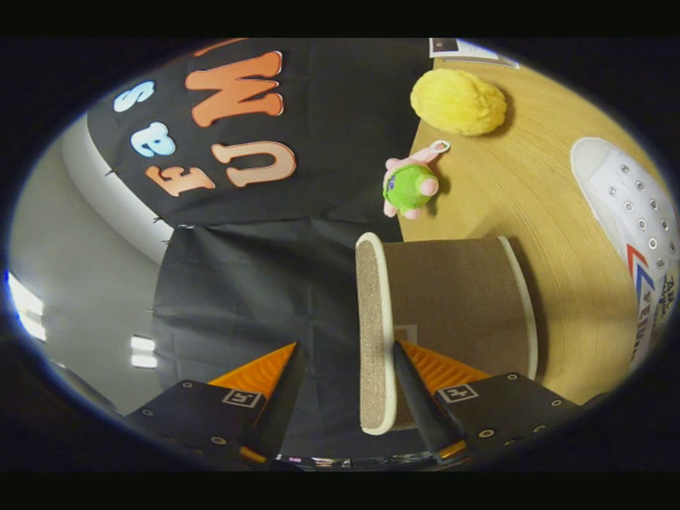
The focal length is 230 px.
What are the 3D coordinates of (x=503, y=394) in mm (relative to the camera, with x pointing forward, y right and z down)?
(57, 64, 62)

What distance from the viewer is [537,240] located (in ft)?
0.563

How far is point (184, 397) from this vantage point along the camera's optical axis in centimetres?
5.9

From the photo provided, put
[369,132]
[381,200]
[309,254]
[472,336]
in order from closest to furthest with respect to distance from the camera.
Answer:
[472,336], [369,132], [381,200], [309,254]

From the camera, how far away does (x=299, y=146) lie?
2.374ft

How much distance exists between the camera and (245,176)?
85.8 centimetres

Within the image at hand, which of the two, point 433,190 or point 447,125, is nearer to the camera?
point 447,125

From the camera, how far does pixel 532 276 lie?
175 millimetres

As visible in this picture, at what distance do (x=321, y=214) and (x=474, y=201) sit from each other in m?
0.856

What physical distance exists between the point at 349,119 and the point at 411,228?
0.436 metres

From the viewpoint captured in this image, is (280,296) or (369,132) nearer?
(369,132)

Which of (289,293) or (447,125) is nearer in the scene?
(447,125)

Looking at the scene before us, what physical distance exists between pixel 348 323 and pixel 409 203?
729 millimetres

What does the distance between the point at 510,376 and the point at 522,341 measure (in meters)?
0.114

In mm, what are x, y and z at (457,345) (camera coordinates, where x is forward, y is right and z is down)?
(150, 91, 79)

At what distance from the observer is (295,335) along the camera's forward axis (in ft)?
3.138

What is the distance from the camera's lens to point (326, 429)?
0.742 meters

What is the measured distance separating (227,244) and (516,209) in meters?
1.223

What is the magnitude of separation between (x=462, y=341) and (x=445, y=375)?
0.245 feet

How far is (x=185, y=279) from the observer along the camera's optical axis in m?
1.018

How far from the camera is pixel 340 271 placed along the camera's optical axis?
1.120 meters

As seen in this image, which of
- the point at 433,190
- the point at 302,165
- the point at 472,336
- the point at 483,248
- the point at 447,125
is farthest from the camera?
the point at 302,165

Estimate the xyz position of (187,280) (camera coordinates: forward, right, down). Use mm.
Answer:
(1018, -796, 140)
